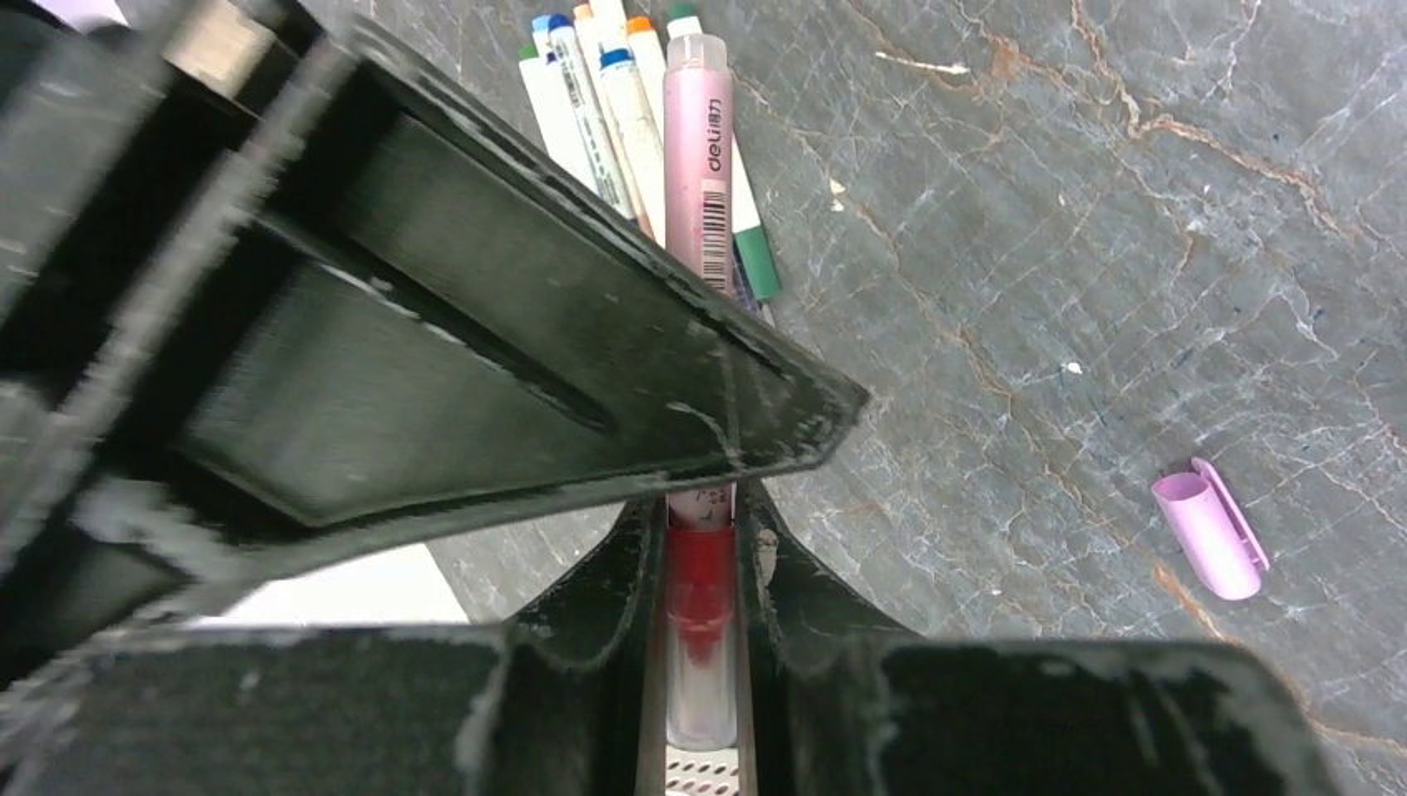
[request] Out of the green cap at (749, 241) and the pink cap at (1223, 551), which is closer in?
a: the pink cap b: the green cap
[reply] a: the pink cap
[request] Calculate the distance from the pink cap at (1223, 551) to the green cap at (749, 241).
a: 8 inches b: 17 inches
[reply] a: 8 inches
